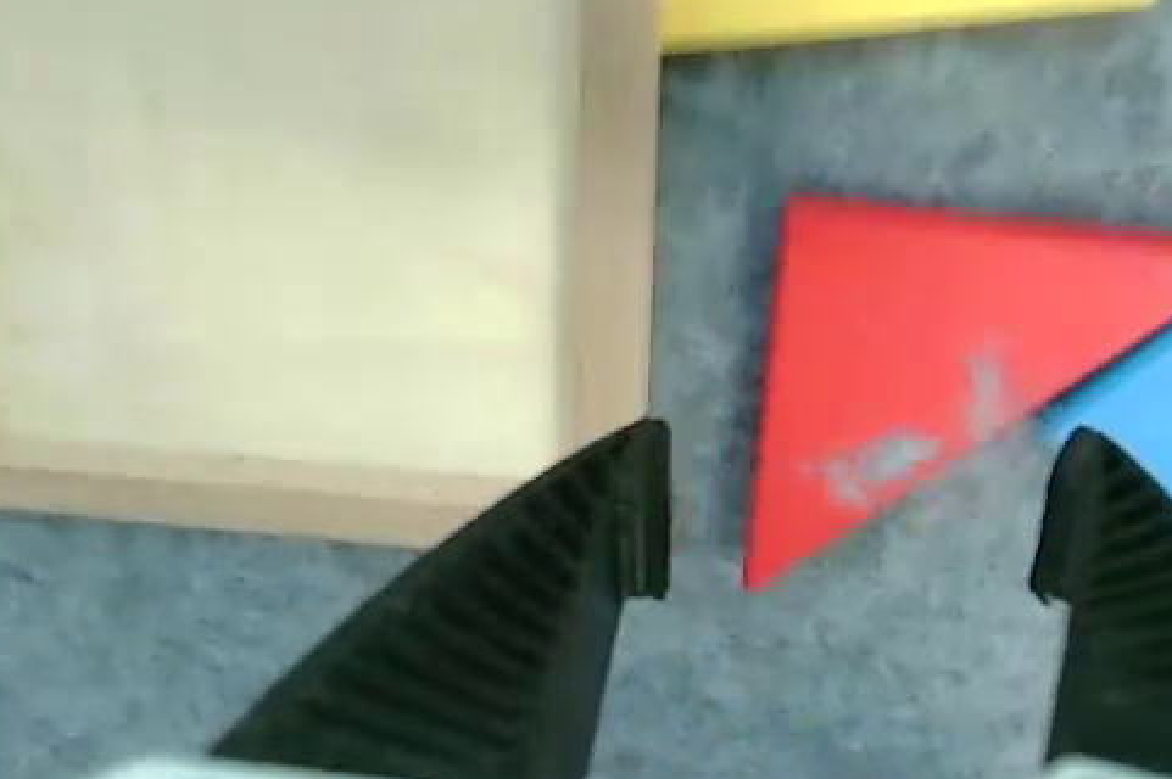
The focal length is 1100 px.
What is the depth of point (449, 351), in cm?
17.4
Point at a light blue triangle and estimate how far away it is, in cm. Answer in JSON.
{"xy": [1146, 398], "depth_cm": 16.2}
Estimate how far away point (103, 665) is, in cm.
20.3
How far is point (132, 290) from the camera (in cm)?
17.2
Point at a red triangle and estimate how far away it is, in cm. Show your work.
Location: (924, 324)
Edges: (856, 203), (1003, 430)
Size in the image = √((1003 - 856)² + (430 - 203)²) = 270 px
Actual size ≈ 4.2 cm
Distance from the camera = focal length × actual size / size in the image = 1100 × 4.2 / 270 = 17.1 cm
